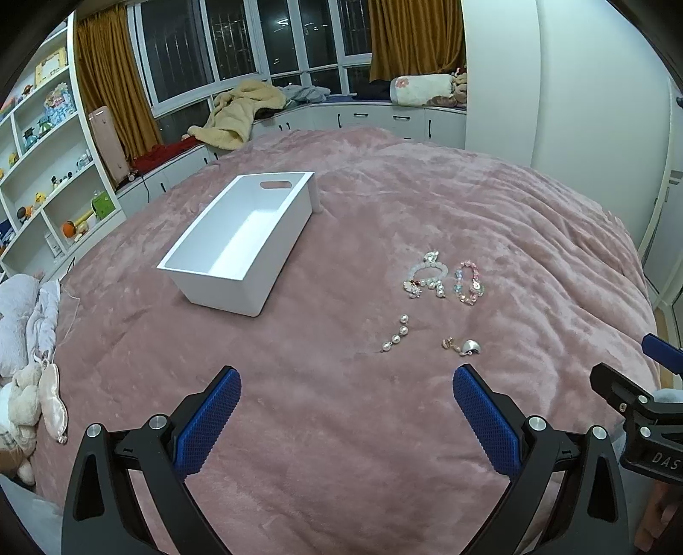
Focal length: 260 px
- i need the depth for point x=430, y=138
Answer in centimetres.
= 153.1
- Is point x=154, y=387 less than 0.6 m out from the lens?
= yes
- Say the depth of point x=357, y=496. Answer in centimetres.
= 22.1
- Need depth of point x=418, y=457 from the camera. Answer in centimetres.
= 23.7
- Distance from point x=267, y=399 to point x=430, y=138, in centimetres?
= 186.6
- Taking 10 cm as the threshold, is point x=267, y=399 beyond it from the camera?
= yes
